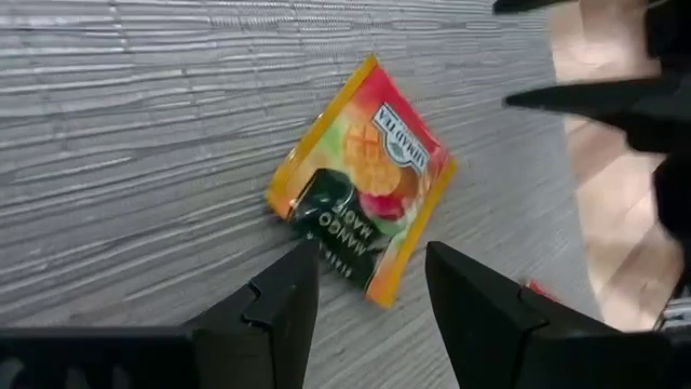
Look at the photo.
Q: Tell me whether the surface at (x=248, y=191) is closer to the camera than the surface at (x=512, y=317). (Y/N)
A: N
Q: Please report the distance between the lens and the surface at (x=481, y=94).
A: 19.2 centimetres
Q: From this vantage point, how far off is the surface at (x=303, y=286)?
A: 7.8 centimetres
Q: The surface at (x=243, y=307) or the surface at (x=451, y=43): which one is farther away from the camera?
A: the surface at (x=451, y=43)
